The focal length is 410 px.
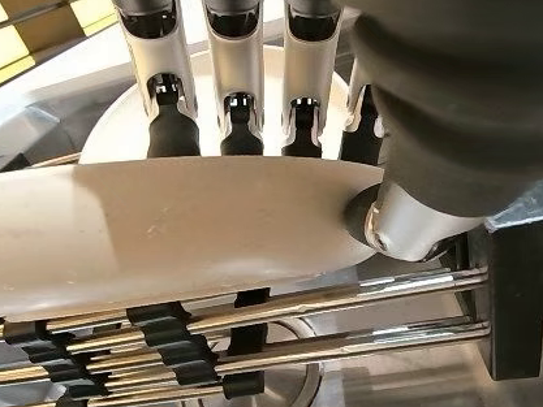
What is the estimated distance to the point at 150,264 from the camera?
10.1cm

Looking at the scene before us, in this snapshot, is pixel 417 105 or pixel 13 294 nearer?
pixel 417 105

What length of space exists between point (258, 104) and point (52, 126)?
1.216ft

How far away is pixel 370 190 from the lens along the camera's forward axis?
11.1cm

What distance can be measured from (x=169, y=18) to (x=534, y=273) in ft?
0.47

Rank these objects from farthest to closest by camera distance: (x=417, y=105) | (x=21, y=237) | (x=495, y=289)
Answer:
(x=495, y=289) → (x=21, y=237) → (x=417, y=105)

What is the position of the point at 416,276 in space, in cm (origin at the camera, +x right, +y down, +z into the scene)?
(5.6, 2.8, 15.8)

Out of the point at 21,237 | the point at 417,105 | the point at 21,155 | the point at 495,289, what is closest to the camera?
the point at 417,105

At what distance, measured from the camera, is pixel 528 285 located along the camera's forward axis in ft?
0.47

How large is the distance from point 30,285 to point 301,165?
0.246 feet

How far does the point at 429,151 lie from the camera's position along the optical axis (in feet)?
0.22

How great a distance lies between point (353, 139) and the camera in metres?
0.16

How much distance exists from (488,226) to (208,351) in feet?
0.41

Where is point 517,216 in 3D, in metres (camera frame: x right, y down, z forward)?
(0.079, 0.004, 0.134)

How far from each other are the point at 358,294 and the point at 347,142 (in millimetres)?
60

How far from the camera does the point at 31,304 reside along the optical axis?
4.17 inches

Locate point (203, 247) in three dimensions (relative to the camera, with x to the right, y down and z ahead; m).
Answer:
(-0.017, 0.011, 0.103)

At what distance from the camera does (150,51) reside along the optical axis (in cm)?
12.4

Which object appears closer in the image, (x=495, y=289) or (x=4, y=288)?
(x=4, y=288)

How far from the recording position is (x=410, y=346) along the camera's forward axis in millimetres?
178

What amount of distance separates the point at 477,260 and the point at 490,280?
1.0 cm

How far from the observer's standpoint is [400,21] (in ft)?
0.18

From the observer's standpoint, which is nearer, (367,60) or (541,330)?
(367,60)
